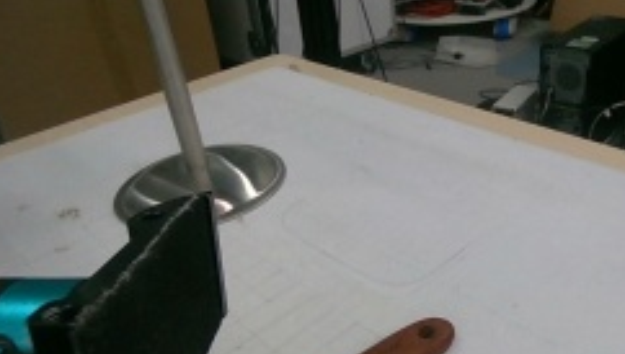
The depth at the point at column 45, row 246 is 0.47m.
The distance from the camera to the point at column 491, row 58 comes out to 2.67m.
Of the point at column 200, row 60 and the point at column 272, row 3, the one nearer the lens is the point at column 272, row 3.
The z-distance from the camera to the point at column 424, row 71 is 2.64m.
